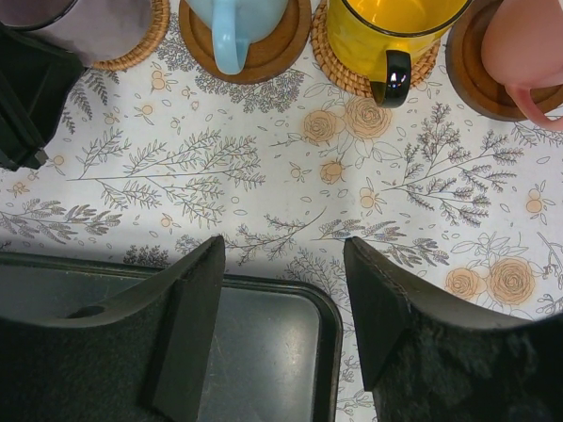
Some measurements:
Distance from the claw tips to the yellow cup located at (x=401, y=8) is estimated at 0.241 metres.
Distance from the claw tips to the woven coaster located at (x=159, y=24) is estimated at 0.250 metres.
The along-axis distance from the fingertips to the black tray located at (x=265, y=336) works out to 0.028 metres.
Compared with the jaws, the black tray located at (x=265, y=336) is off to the left.
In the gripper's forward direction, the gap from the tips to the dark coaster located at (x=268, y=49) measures 0.206 metres.
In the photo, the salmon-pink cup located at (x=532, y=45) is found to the right of the gripper.
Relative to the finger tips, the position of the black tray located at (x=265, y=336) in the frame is lower.
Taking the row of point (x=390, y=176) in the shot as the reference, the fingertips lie below it.
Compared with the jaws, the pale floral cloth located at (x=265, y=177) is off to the left.
